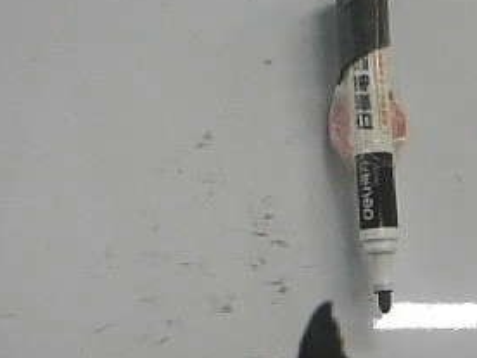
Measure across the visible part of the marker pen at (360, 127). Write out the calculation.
True size ≈ 2.9 cm
Edge pixels: (329, 127), (405, 127)
Apparent size = 405 − 329 = 76 px
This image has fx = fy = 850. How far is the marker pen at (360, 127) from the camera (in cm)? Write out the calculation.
Distance = focal length × true size / apparent size = 850 × 2.9 / 76 = 32.4 cm
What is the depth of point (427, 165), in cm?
33.4
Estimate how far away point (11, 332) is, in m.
0.326
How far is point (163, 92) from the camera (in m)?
0.341
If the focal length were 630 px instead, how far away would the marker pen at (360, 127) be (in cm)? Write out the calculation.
Distance = focal length × true size / apparent size = 630 × 2.9 / 76 = 24.0 cm
